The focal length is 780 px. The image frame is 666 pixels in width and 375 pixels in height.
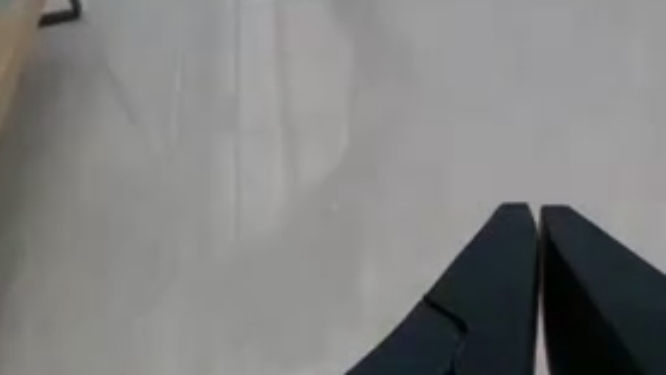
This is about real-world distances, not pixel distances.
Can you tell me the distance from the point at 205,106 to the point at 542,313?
378 mm

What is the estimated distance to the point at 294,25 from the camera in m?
0.491

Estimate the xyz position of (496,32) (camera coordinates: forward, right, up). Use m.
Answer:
(0.454, 0.099, 0.093)

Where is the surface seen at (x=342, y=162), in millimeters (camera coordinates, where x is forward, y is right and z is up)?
(405, 6, 13)

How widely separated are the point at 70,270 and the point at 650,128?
0.952ft

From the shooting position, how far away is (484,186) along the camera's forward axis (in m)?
0.377

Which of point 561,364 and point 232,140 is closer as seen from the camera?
point 561,364

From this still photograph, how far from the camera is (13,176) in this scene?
0.439m

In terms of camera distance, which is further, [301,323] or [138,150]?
[138,150]

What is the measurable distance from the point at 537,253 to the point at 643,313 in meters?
0.018

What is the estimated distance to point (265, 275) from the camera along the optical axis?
14.41 inches

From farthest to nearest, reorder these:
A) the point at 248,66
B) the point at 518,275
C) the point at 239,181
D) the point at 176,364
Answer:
1. the point at 248,66
2. the point at 239,181
3. the point at 176,364
4. the point at 518,275

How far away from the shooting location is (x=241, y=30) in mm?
496

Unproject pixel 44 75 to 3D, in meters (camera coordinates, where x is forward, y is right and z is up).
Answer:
(0.497, -0.171, 0.069)

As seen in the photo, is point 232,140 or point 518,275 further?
point 232,140

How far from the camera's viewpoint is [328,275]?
1.180ft

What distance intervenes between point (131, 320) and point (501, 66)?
9.12 inches

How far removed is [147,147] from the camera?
437 mm

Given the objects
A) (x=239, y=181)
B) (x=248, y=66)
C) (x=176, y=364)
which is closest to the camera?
(x=176, y=364)

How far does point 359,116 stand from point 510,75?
8.9cm

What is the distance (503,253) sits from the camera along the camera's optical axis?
3.43 inches

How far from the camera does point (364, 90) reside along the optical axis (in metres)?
0.438

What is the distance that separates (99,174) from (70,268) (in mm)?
59
